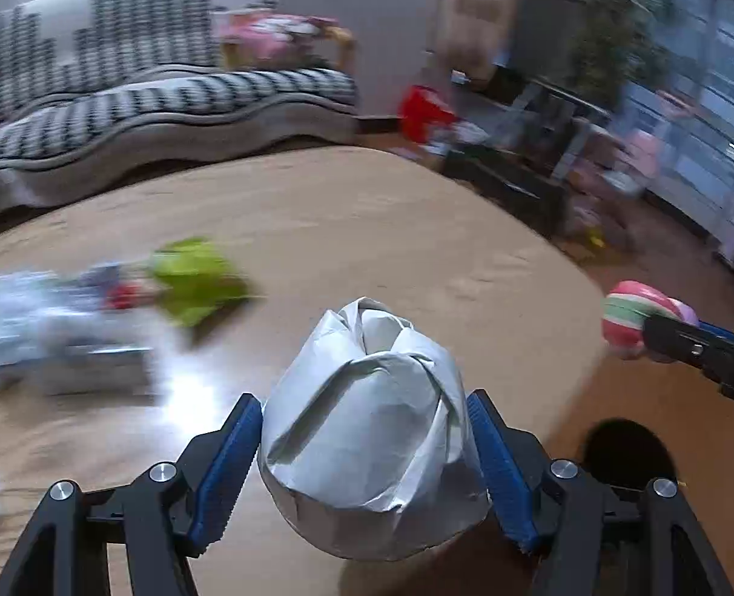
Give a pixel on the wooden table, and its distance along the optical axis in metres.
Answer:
(370,226), 0.414 metres

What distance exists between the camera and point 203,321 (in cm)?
27.3

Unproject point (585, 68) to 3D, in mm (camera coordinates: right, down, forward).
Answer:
(1395, -1455, 1728)

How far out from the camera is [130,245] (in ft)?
1.088

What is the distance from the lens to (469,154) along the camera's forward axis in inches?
49.99

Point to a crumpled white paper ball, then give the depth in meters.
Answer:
(367, 432), 0.081 meters

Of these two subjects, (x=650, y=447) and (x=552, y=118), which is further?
(x=552, y=118)

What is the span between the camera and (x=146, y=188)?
428 millimetres

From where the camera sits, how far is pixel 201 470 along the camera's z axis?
0.227 ft

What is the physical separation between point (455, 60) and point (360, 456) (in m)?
2.547

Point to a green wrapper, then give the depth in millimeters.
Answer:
(195,280), 256 millimeters

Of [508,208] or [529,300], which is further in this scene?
[508,208]

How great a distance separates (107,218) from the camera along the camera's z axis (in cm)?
36.4

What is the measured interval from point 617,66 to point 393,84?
1.571m

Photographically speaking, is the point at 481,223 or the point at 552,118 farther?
the point at 552,118

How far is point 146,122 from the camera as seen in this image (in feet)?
2.308

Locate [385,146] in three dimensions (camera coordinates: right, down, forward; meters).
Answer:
(0.106, -0.847, 1.962)

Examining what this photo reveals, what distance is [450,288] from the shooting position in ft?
1.148

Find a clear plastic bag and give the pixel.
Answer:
(31, 317)

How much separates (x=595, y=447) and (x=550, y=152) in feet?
3.661

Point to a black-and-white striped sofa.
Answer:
(116, 86)

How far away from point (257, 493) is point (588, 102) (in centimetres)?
155.6
